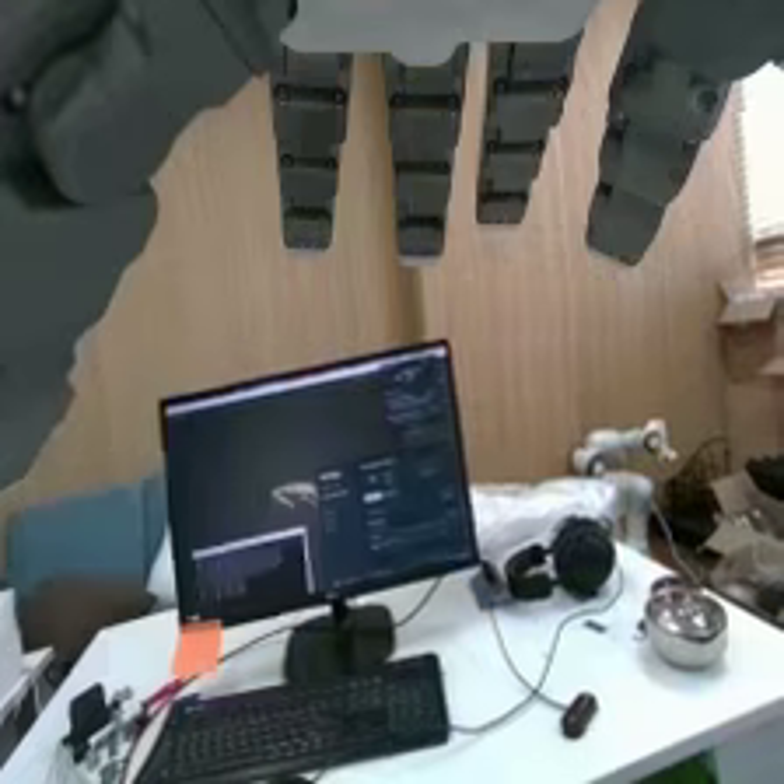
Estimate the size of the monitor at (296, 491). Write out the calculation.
Physical size ≈ 54.5 cm
Edge pixels: (169, 509), (464, 468)
Apparent size = √((464 - 169)² + (509 - 468)²) = 298 px
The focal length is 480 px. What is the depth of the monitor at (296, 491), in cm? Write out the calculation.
Depth = focal length · physical size / apparent size = 480 · 54.5 / 298 = 87.8 cm
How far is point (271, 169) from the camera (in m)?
2.52
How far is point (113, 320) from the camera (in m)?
2.41
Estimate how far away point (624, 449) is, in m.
2.68
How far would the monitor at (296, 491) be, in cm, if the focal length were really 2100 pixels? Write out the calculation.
Depth = focal length · physical size / apparent size = 2100 · 54.5 / 298 = 384.1 cm
